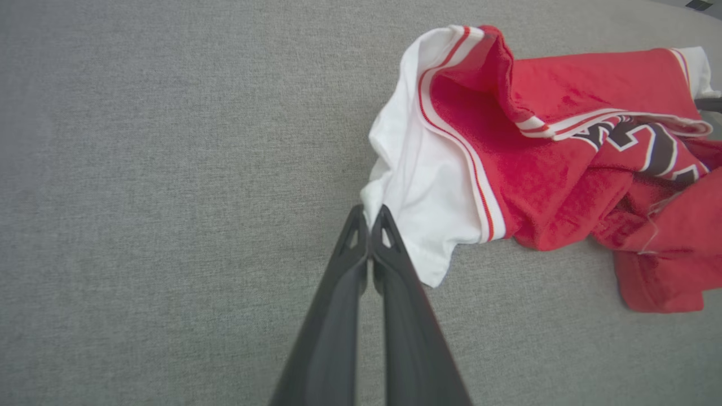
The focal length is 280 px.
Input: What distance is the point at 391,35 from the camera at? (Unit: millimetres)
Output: 222 millimetres
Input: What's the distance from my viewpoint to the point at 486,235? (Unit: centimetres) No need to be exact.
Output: 17 centimetres
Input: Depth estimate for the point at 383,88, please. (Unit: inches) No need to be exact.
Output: 8 inches
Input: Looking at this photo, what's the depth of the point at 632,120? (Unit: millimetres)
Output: 183 millimetres
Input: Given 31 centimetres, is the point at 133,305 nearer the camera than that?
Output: Yes
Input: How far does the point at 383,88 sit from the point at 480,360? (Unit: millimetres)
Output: 195 millimetres
